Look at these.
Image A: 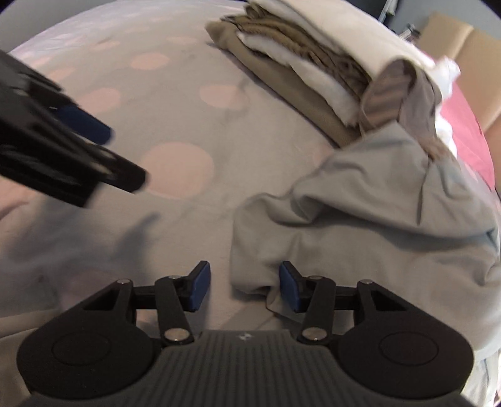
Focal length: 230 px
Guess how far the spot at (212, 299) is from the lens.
16.3 centimeters
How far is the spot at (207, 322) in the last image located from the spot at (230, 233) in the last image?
7.5 centimeters
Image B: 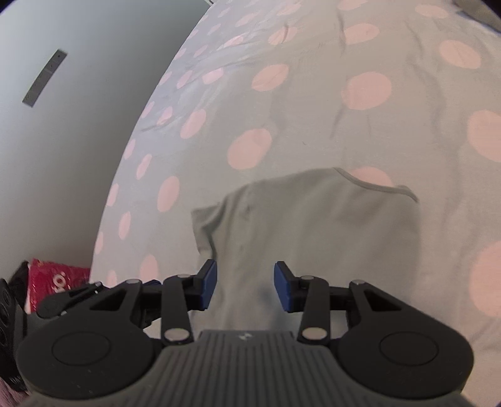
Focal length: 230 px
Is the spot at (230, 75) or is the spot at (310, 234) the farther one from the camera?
The spot at (230, 75)
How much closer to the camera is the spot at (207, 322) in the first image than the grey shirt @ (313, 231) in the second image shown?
8.1 centimeters
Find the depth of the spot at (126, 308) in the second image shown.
6.6 centimeters
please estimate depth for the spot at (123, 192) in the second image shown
58.5 centimeters
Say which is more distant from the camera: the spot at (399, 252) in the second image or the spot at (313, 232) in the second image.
The spot at (313, 232) in the second image
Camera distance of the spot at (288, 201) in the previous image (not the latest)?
17.1 centimeters
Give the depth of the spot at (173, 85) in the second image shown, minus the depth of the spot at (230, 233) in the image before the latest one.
44.2 centimeters
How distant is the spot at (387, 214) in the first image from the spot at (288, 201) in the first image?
7.3 centimeters
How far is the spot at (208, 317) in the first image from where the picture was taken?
15.6 centimeters
